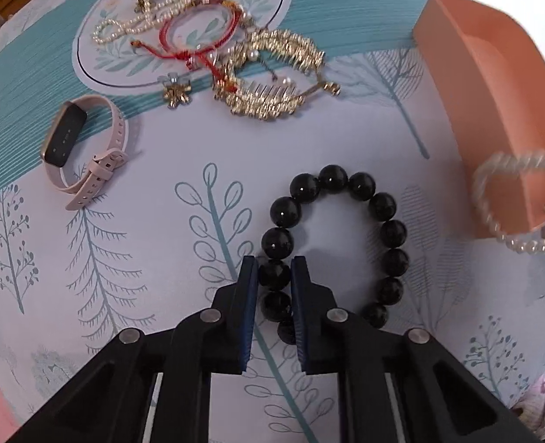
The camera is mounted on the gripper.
Q: What's the depth to the spot at pixel (258, 222), in inches?
A: 5.5 inches.
Q: How much further away from here is the spot at pixel (122, 1) than the spot at pixel (389, 336), in inches?
A: 3.4 inches.
Q: Could you estimate how far the spot at pixel (333, 275) is from the camera, in inches?
A: 5.4 inches.
Q: please estimate depth for the spot at pixel (455, 50)
I need it in inches.
A: 4.5 inches.
Q: How far is the spot at pixel (477, 268) from where the picture was taken, in inches?
A: 5.4 inches.
Q: What is the Euclidean distance between the spot at pixel (258, 222) and the spot at pixel (455, 50), in inches?
A: 6.5 inches.
Q: Estimate how far from the lens the spot at pixel (139, 75) is. I need it in inches.
A: 5.9 inches.
Q: Measure how far the spot at pixel (139, 75) and the spot at pixel (122, 1) are from each other. I need it in inches.
A: 4.6 inches.
